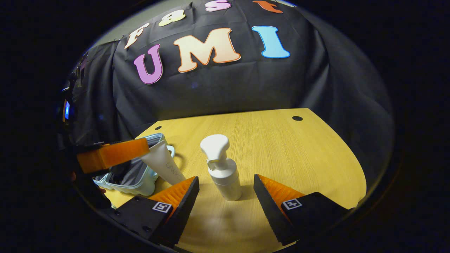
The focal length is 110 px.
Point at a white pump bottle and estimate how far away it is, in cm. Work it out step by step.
Position in the image: (222, 168)
Edges: (208, 172), (236, 163)
Size in the image = √((236 − 208)² + (172 − 163)²) = 29 px
Physical size ≈ 4.3 cm
Distance from the camera = focal length × physical size / size in the image = 110 × 4.3 / 29 = 16.3 cm
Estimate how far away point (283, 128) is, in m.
0.45
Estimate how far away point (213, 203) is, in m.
0.22
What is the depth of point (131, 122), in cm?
88.5
